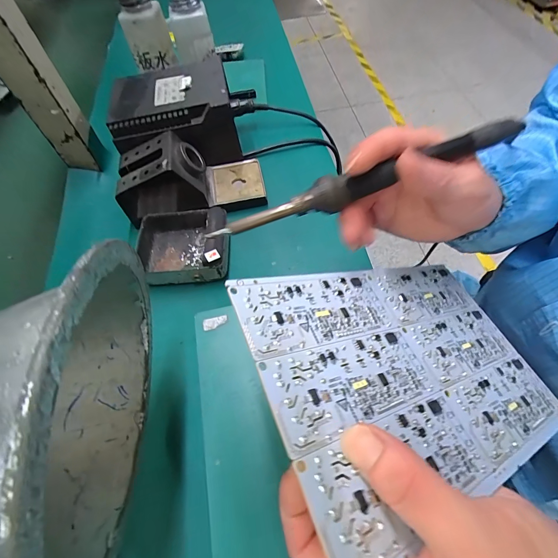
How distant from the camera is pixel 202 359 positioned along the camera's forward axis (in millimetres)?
281

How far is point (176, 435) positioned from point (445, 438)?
20.2cm

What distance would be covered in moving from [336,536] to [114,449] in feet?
0.563

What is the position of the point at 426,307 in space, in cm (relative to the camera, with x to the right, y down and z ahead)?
(10.6, 2.1, 22.6)

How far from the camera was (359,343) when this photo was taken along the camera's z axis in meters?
0.177

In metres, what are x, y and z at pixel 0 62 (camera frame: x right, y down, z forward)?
(-0.272, -0.211, 0.307)

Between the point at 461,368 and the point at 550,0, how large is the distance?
2839mm

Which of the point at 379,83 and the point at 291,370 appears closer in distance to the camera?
the point at 291,370

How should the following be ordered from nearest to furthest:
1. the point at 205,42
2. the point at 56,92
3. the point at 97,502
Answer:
the point at 97,502 < the point at 56,92 < the point at 205,42

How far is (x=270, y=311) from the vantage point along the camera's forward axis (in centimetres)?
16.5

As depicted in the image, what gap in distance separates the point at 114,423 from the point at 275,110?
1.378 feet

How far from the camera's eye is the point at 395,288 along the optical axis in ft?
0.736

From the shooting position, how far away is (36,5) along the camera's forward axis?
0.885 m

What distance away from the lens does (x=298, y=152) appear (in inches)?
17.15

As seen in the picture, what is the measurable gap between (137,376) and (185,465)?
8.0 centimetres

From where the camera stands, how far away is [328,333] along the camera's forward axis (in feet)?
0.564

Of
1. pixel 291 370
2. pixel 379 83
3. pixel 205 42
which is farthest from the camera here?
pixel 379 83

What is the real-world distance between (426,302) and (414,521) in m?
0.150

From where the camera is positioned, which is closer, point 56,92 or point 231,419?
point 231,419

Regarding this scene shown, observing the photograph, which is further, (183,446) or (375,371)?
(183,446)

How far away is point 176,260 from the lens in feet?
1.138

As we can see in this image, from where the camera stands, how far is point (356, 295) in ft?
0.664

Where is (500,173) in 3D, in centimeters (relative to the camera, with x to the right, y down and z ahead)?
(15.9, -7.5, 22.5)
